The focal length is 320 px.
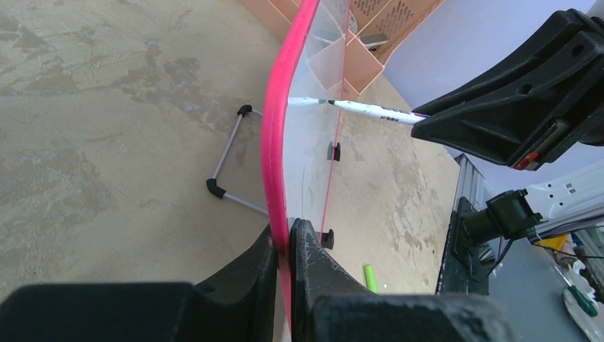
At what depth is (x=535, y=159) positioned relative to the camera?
0.774 ft

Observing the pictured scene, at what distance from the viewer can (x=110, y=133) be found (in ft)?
1.043

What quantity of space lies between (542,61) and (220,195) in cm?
31.3

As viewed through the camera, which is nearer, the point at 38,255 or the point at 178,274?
the point at 38,255

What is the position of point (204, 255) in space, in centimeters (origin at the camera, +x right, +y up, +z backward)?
(-9.8, -8.5, -31.5)

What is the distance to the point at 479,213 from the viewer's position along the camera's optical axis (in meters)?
0.640

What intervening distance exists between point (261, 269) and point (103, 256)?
237mm

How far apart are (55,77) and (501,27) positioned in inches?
32.88

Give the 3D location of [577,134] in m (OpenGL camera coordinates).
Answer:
(0.191, 0.025, -0.212)

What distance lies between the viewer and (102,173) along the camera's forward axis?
29.6 centimetres

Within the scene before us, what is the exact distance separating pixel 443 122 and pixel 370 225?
0.284m

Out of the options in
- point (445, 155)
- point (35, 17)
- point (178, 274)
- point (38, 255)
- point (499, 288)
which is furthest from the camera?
point (445, 155)

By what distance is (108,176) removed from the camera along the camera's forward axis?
0.978 feet

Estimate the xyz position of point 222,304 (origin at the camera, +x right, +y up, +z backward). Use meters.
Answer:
(-0.011, -0.019, -0.044)

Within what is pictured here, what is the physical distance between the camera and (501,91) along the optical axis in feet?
0.722

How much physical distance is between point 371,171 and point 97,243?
43.5 cm

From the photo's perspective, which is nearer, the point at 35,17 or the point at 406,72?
the point at 35,17

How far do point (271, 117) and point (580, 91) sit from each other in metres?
0.214

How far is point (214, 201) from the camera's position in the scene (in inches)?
13.87

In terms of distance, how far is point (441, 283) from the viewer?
53.4 cm

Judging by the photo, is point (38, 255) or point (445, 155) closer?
point (38, 255)

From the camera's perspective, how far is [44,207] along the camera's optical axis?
0.256m

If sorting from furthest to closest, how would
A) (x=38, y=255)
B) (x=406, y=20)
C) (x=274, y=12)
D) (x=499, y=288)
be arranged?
1. (x=406, y=20)
2. (x=499, y=288)
3. (x=274, y=12)
4. (x=38, y=255)
